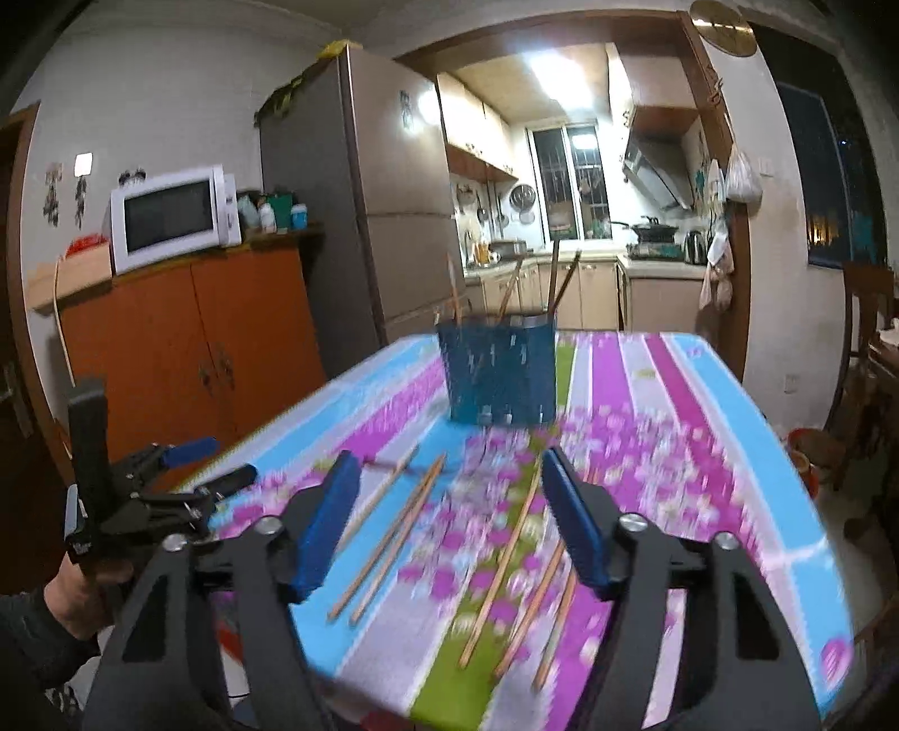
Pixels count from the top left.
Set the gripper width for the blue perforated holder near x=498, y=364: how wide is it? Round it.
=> about 14 cm
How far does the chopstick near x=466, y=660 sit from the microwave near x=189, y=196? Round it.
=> about 108 cm
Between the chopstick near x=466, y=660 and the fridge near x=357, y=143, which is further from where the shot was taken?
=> the fridge
